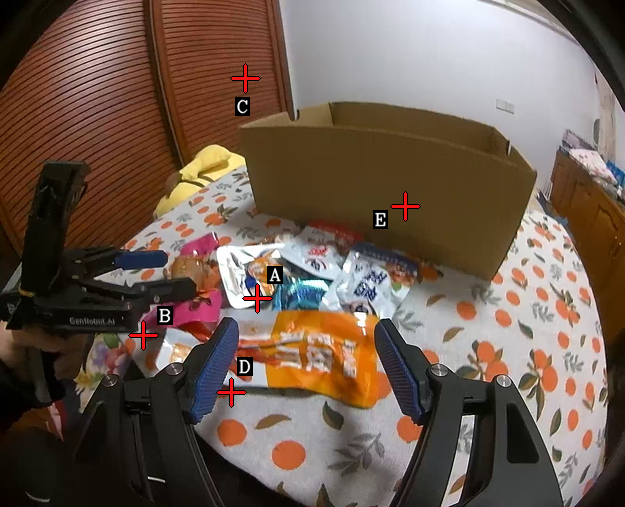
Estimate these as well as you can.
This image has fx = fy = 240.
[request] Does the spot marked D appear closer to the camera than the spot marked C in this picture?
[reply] Yes
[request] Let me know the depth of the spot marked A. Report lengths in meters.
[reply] It's 0.187 m away.
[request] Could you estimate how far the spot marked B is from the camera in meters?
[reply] Depth: 0.188 m.
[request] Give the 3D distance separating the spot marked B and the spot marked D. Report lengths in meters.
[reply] approx 0.114 m
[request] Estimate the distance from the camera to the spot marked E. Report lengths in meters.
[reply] The camera is 0.203 m from the spot marked E.
